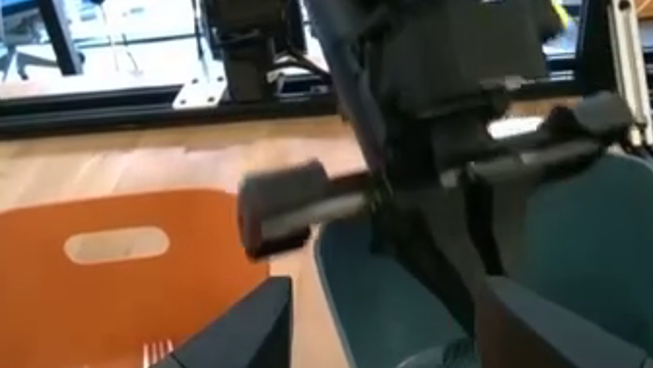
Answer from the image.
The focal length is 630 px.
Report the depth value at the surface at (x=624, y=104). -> Maybe 0.286 metres.
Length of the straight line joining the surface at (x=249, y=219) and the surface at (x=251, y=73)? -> Around 0.443 metres.
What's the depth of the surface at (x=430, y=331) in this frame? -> Estimated at 0.373 metres.
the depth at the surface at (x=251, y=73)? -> The camera is 0.662 metres from the surface at (x=251, y=73).
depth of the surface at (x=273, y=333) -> Somewhere near 0.082 metres.
